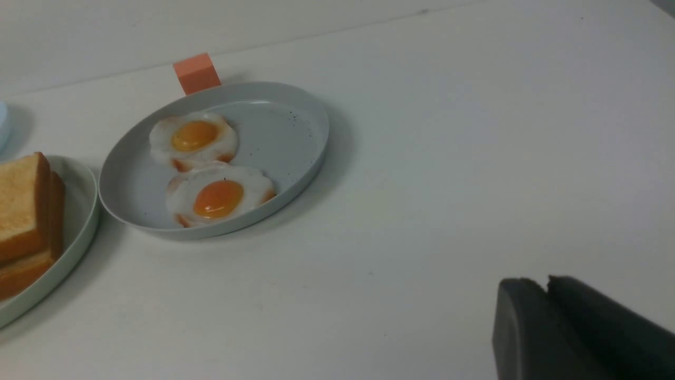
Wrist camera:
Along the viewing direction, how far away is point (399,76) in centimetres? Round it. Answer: 46
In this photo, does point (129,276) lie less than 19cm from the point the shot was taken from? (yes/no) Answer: no
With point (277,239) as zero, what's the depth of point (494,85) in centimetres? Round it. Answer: 9
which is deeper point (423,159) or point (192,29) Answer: point (192,29)
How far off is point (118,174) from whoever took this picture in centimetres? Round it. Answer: 39
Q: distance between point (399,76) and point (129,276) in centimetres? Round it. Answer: 29
